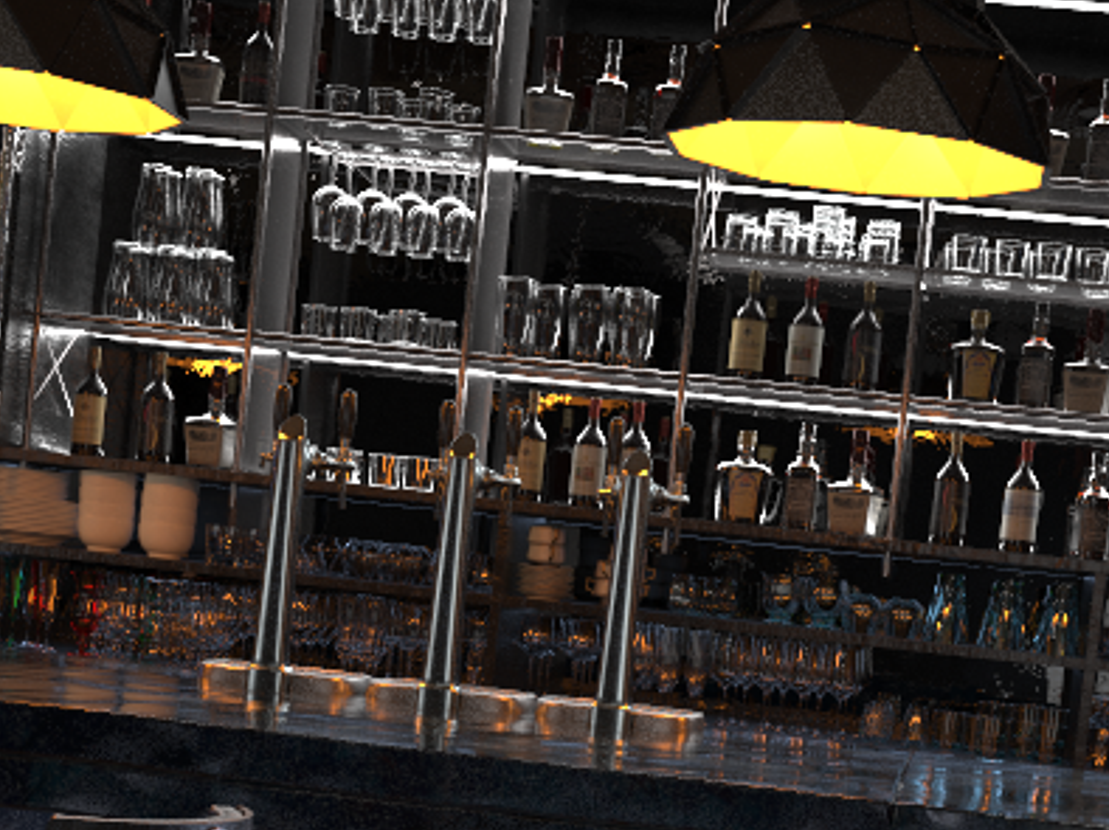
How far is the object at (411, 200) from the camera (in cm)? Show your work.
Edge pixels: (418, 155), (412, 259)
True span ≈ 26.9 cm
Apparent span = √((418 - 412)² + (259 - 155)²) = 104 px
Focal length ≈ 2500 px
Distance = focal length × true span / apparent span = 2500 × 26.9 / 104 = 646.6 cm
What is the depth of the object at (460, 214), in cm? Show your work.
Edge pixels: (459, 166), (454, 263)
True span ≈ 25.8 cm
Apparent span = √((459 - 454)² + (263 - 166)²) = 97 px
Distance = focal length × true span / apparent span = 2500 × 25.8 / 97 = 664.9 cm
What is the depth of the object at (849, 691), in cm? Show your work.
Edge pixels: (854, 647), (845, 733)
True span ≈ 22.6 cm
Apparent span = √((854 - 845)² + (733 - 647)²) = 86 px
Distance = focal length × true span / apparent span = 2500 × 22.6 / 86 = 657.0 cm
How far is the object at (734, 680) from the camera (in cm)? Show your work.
Edge pixels: (726, 633), (737, 717)
True span ≈ 22.3 cm
Apparent span = √((737 - 726)² + (717 - 633)²) = 85 px
Distance = focal length × true span / apparent span = 2500 × 22.3 / 85 = 655.9 cm
